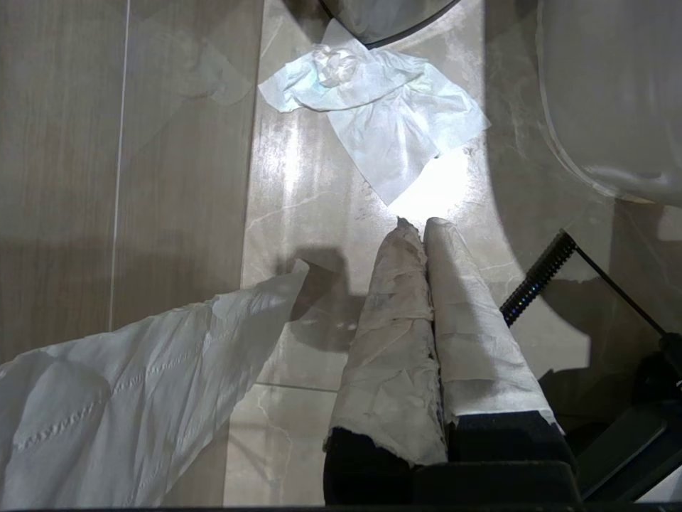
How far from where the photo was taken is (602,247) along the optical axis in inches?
22.42

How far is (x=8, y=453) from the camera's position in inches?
4.21

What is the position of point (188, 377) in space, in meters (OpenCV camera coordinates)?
(-0.066, 0.053, 0.206)

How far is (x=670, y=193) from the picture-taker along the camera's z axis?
0.409m

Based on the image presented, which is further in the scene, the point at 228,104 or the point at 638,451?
the point at 228,104

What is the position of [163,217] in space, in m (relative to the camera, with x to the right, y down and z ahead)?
(-0.140, -0.030, 0.381)

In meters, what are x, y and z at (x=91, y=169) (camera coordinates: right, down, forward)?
(-0.147, -0.051, 0.286)

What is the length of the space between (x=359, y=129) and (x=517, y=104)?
200 mm

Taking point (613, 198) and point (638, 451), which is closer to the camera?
point (638, 451)

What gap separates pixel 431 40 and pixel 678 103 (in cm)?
32.5

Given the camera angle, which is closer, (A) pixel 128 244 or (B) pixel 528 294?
(A) pixel 128 244

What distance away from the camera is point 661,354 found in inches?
19.97

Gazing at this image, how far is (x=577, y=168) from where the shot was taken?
562mm

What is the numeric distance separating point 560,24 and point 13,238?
52.8 centimetres

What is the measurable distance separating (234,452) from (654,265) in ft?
1.990

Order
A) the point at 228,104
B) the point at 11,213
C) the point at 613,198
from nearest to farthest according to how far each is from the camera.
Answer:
1. the point at 11,213
2. the point at 228,104
3. the point at 613,198

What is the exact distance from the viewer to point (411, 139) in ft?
1.874

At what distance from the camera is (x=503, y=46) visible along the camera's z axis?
55.9 centimetres

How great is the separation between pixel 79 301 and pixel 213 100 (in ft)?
0.792

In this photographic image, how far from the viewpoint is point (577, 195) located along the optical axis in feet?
1.859

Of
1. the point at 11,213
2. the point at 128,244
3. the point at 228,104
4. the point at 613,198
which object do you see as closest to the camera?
the point at 11,213

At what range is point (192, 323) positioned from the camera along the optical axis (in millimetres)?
199

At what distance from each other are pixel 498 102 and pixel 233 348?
466mm
